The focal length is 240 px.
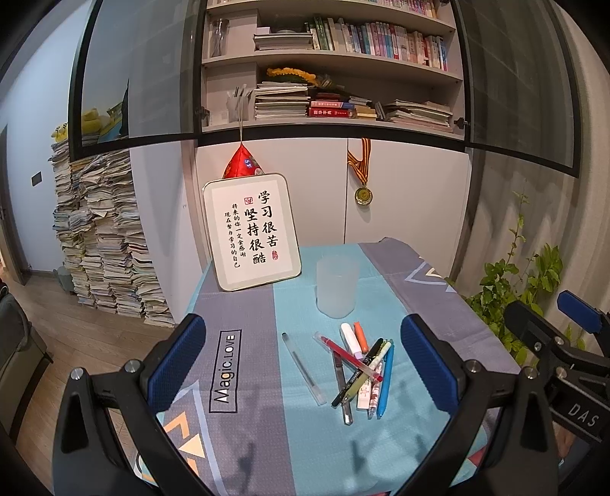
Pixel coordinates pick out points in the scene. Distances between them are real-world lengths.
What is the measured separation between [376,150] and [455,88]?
1.720 ft

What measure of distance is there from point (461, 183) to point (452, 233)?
0.728 feet

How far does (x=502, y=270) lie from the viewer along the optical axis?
0.53 metres

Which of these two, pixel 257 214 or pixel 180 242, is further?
pixel 180 242

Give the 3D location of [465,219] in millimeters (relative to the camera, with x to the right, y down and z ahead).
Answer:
(700, -127, 849)

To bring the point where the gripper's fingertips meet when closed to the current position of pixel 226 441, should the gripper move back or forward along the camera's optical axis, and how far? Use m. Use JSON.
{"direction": "forward", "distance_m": 0.068}

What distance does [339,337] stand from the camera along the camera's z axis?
14.63 inches

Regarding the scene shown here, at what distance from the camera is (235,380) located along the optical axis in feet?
0.94

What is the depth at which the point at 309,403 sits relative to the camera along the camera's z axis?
0.849 ft

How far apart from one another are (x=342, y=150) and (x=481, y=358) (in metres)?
0.70

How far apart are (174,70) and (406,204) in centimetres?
95.0

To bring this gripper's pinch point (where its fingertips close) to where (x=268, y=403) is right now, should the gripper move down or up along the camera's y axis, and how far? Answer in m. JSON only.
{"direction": "down", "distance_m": 0.168}

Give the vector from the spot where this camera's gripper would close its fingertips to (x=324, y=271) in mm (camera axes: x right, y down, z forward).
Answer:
(31, 2, 253)

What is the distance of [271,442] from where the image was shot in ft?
0.67

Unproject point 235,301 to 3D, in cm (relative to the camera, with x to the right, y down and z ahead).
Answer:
(-14.5, 10.6, 45.3)

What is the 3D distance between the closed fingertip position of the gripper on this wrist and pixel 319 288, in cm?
28.3

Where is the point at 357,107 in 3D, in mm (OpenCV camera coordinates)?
(188, -524, 738)

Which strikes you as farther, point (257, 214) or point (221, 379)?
point (257, 214)

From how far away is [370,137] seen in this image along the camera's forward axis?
72.3cm

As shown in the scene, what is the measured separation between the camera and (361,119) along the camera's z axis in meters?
0.69

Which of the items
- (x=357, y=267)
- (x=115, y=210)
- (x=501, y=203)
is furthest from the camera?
(x=115, y=210)

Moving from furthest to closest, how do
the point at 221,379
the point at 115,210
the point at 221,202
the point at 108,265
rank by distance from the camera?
the point at 108,265 > the point at 115,210 > the point at 221,202 > the point at 221,379

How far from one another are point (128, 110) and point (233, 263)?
2.321 ft

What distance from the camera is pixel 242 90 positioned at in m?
0.66

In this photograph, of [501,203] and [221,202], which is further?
[501,203]

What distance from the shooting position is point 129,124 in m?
0.56

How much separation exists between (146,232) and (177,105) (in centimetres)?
48.1
